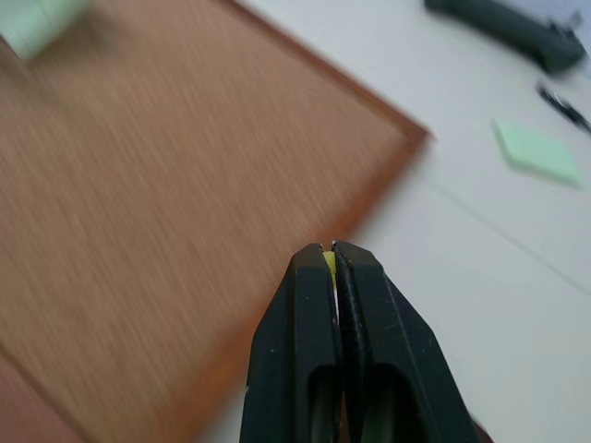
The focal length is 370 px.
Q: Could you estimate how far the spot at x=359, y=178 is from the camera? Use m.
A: The camera is 0.236 m from the spot at x=359, y=178.
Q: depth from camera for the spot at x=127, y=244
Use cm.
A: I'd estimate 16.6 cm.
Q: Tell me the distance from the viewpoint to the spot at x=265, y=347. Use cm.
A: Around 6.4 cm.
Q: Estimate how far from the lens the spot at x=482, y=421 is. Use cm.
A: Maybe 18.3 cm.
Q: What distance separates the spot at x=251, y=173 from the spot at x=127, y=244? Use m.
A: 0.079 m
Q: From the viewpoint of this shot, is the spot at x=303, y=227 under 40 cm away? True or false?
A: True
